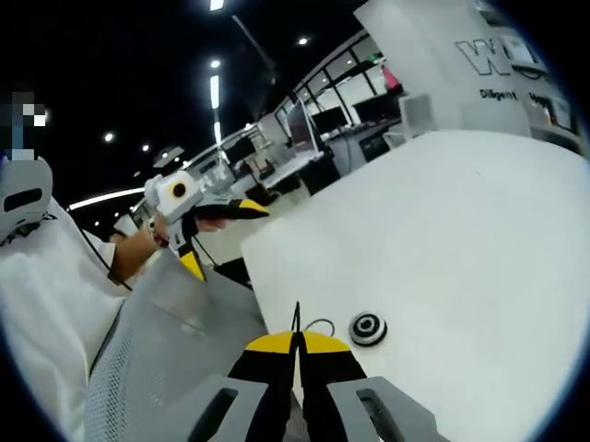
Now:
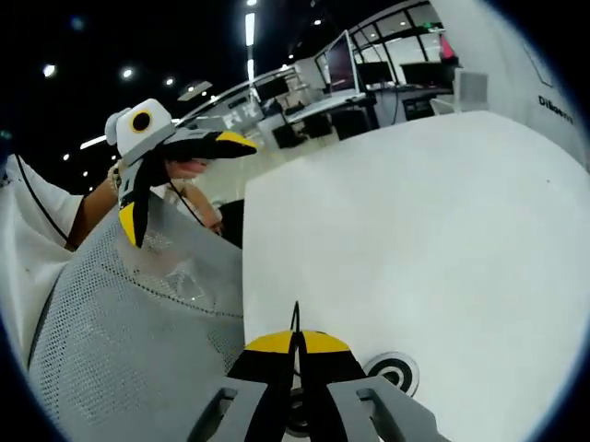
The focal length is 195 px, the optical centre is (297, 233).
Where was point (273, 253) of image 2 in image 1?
[278, 287]
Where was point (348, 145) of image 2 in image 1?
[319, 197]
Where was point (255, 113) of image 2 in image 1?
[226, 176]
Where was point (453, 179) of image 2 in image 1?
[395, 207]
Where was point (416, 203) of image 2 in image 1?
[369, 233]
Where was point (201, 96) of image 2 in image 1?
[174, 162]
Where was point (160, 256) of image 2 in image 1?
[198, 298]
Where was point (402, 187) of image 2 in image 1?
[358, 224]
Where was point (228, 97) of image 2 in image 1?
[198, 161]
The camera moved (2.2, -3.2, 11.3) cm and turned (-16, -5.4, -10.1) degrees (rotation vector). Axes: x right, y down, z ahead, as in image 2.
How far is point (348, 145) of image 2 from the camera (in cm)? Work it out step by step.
Same point in image 1: (319, 197)
Lens distortion: too large to triangulate
Depth by eye ≈ 46.4 cm
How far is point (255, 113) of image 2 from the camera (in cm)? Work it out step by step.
Same point in image 1: (226, 176)
Lens distortion: too large to triangulate
Depth by eye ≈ 431.0 cm
